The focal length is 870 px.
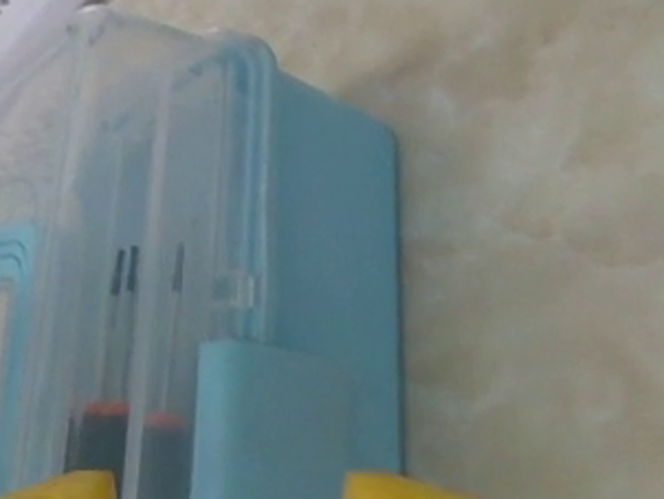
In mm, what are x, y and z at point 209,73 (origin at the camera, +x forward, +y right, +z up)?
(259, -37, 54)

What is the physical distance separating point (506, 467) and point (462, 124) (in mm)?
113

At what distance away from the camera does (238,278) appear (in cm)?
24.0

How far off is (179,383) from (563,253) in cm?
11.8

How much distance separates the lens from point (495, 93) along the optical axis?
0.963 feet

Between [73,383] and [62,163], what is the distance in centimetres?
6.3

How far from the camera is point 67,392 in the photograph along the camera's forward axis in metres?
0.22

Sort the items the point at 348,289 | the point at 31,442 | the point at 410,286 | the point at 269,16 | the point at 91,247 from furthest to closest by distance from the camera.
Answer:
the point at 269,16, the point at 410,286, the point at 348,289, the point at 91,247, the point at 31,442

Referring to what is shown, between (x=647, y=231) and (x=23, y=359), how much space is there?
172 mm

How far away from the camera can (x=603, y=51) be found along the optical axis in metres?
0.27

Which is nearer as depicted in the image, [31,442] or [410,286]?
[31,442]

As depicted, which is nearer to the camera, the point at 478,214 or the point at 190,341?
the point at 190,341

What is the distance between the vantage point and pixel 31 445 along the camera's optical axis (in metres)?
0.21

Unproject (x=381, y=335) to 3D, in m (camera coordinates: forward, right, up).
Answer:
(0.281, 0.015, -0.027)

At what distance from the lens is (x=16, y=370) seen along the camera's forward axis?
228 millimetres

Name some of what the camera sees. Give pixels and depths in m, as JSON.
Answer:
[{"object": "blue latch", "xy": [280, 431], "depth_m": 0.226}]

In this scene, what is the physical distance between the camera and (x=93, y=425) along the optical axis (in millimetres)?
220

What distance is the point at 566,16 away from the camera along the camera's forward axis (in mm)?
280
